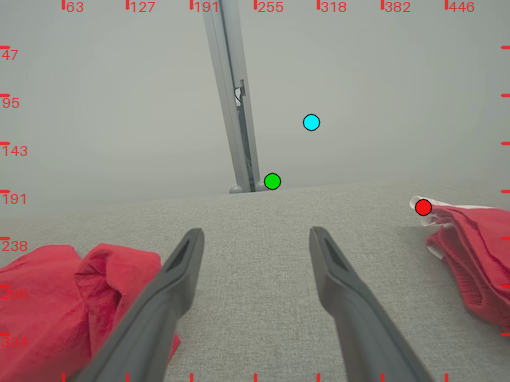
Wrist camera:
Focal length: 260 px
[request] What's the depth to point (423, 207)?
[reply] 25.2 cm
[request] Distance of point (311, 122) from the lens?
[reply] 65.9 cm
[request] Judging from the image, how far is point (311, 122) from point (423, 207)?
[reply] 44.7 cm
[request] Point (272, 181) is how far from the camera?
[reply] 74.5 cm
